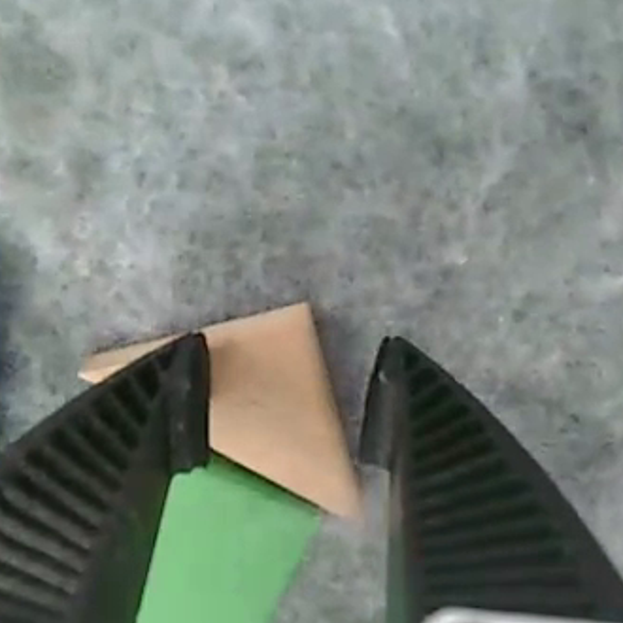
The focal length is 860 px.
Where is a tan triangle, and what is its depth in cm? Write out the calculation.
Pixel: (272, 403)
Edge pixels: (243, 317), (291, 489)
Size in pixels = sqrt((291 - 243)^2 + (489 - 317)^2) = 179 px
Real size ≈ 2.7 cm
Depth = focal length * real size / size in pixels = 860 * 2.7 / 179 = 13.0 cm
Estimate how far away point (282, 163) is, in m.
0.123
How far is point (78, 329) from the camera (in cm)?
13.0
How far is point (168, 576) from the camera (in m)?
0.132
